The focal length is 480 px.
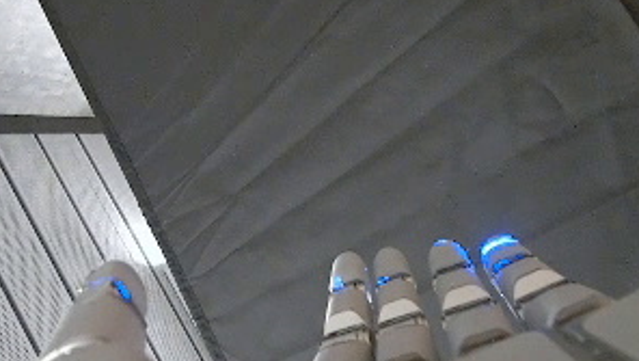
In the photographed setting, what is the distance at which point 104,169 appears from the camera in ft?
6.483

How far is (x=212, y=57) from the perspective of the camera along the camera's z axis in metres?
0.855

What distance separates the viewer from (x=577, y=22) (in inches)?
24.15

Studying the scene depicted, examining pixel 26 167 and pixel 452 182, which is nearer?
pixel 452 182

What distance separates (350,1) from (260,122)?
22.2cm

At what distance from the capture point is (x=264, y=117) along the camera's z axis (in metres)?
0.816

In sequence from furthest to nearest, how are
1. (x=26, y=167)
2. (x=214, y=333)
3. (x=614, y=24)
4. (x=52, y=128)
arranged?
(x=52, y=128)
(x=26, y=167)
(x=214, y=333)
(x=614, y=24)

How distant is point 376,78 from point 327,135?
10.8 cm

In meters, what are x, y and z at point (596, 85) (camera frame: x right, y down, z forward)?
(0.319, -0.096, 0.610)

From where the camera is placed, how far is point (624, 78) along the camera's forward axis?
1.960 ft

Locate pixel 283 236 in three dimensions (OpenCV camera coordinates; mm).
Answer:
(-64, 91, 814)

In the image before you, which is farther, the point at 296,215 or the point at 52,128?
the point at 52,128

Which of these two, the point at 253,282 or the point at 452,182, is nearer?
the point at 452,182

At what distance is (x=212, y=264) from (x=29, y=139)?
1.280 m

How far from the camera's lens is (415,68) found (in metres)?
0.705

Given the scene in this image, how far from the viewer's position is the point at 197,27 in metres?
0.865

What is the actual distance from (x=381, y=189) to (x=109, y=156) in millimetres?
1659

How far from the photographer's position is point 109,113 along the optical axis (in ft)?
3.223

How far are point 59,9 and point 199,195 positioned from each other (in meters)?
0.527

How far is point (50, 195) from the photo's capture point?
1.677 m

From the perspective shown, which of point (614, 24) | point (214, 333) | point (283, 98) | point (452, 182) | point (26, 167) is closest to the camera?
point (614, 24)

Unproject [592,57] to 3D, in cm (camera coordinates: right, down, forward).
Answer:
(31.2, -12.6, 61.0)

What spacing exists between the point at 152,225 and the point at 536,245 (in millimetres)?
683
